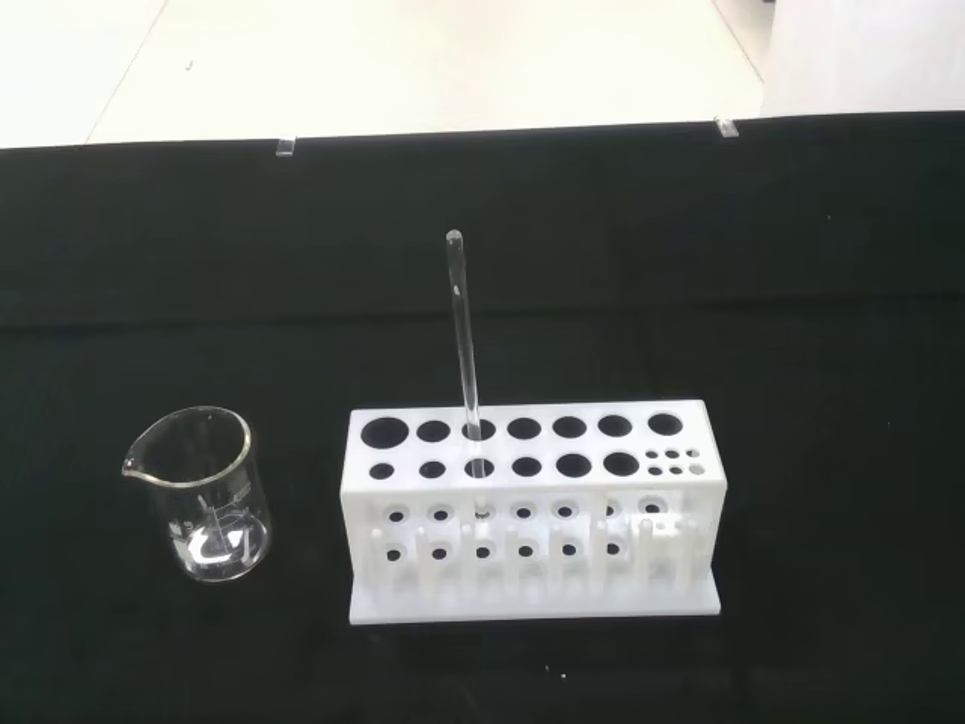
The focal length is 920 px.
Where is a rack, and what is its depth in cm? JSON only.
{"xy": [528, 581], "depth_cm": 58.6}
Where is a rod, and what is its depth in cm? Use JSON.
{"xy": [465, 338], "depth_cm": 50.8}
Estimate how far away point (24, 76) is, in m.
2.74
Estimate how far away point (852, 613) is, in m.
0.57
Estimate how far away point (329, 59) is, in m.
2.83
